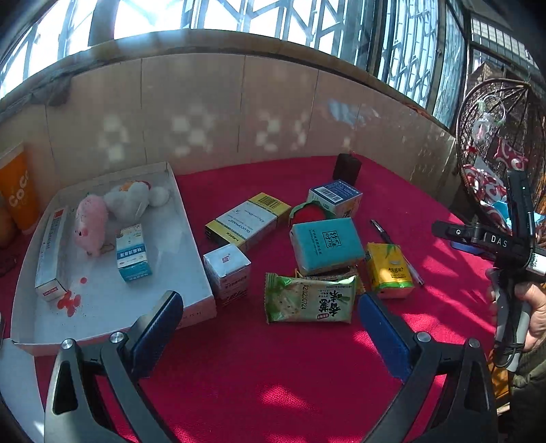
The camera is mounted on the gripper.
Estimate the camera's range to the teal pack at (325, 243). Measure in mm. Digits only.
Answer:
208
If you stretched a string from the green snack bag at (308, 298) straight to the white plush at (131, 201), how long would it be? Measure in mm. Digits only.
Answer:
244
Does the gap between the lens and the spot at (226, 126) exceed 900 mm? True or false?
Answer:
false
